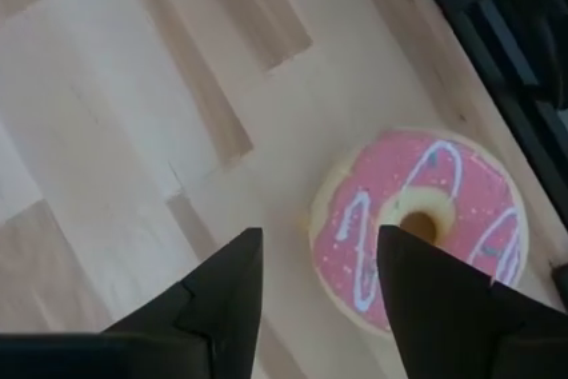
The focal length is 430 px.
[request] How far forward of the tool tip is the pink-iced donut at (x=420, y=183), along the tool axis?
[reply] about 48 millimetres
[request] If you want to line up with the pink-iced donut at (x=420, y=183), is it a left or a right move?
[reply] right
